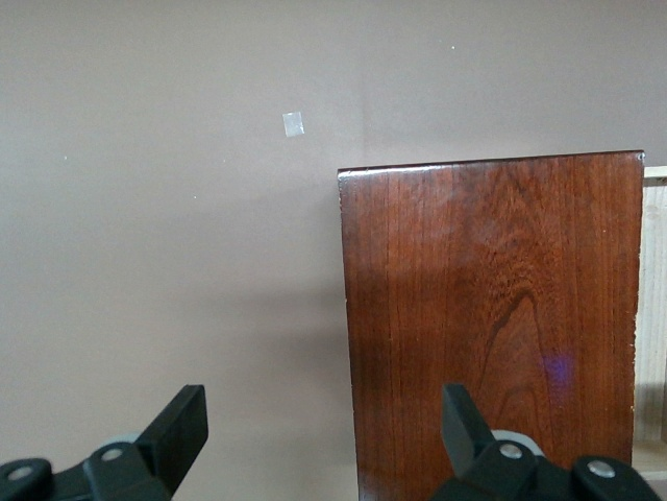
How much is the distance from the point at x=594, y=228 to the point at x=298, y=397? Use centimetres. No need to be exact. Digits only. Answer: 44
What is the distance between the camera and the point at x=224, y=475? Use centimetres. No need to be exact. Digits only. Answer: 61
Which one is closer to the lens, the point at x=594, y=228 or the point at x=245, y=124, in this image? Answer: point at x=594, y=228
Estimate how far the point at x=8, y=273 lies from the point at x=298, y=399 in the physical scene. Use centimetres. No need to be exact. Digits only. Answer: 45
Compute the norm of the vector from the point at x=224, y=475 to the point at x=245, y=124. Use centimetres. No need to be exact. Digits only. Answer: 51
Find the depth of the point at x=298, y=397. Use centimetres. No need to be exact. Digits only. Answer: 59
So how far away from us is the point at x=340, y=434 in this picture? Use centimetres. No need to be exact. Digits only. Answer: 60
Depth estimate for the point at x=8, y=273, please. Use centimetres. No need to be exact. Digits only. Answer: 57
